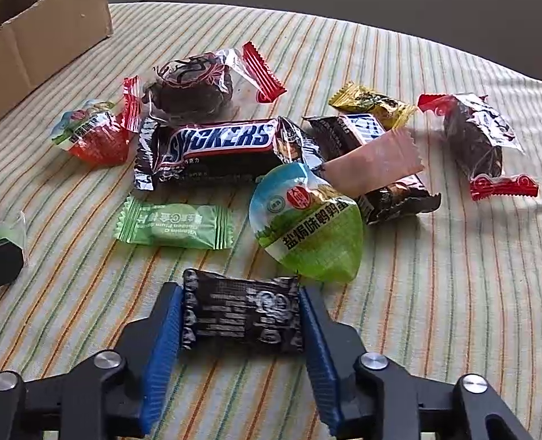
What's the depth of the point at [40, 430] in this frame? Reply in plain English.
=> That's 58 mm.
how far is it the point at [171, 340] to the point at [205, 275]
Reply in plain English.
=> Estimated: 29 mm.
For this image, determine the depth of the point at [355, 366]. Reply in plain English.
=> Roughly 79 mm from the viewpoint.
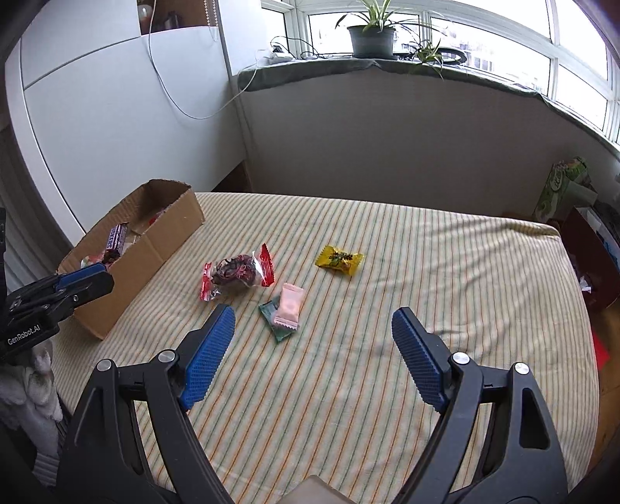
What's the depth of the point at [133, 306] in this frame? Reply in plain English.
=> That's 242 mm.
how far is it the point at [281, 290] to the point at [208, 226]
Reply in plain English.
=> Estimated: 178 mm.
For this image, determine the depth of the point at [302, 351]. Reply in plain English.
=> Roughly 198 mm from the viewpoint.
